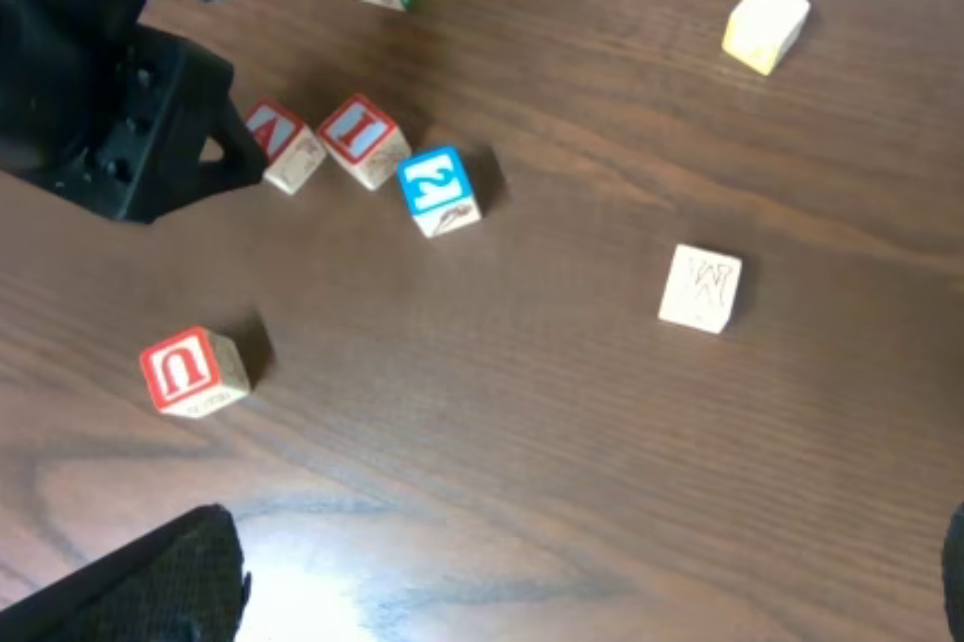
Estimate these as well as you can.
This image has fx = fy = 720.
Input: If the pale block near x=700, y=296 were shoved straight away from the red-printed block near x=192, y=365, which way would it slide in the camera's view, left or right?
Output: right
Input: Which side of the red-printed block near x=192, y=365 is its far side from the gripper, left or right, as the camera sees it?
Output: left
